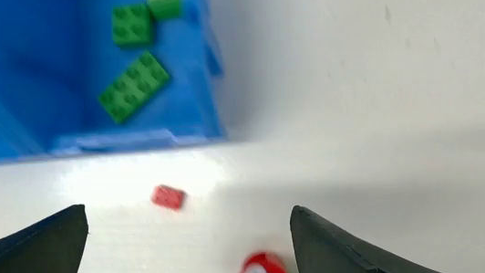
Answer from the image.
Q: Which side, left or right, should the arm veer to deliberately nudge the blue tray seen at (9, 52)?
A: left
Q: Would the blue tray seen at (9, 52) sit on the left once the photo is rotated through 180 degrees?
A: no
